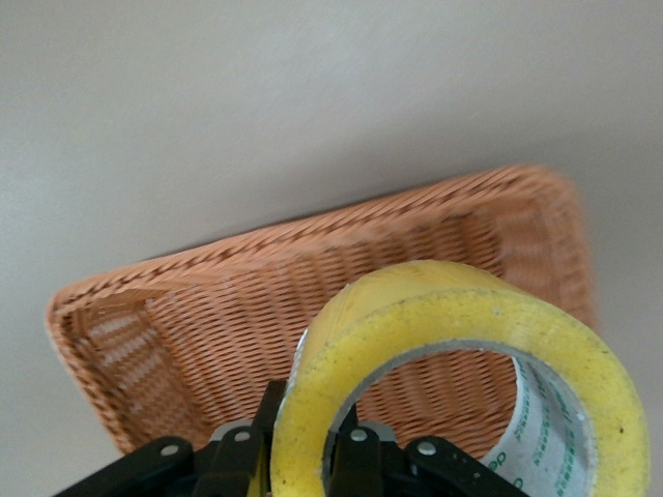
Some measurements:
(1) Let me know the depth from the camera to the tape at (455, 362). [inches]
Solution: 12.4 in
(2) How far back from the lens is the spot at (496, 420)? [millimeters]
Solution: 325 mm
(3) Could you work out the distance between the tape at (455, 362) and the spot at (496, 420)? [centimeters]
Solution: 6.3 cm
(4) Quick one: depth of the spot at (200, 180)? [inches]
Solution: 11.2 in
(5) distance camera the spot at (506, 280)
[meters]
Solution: 0.289 m
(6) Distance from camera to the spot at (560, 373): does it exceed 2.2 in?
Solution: yes
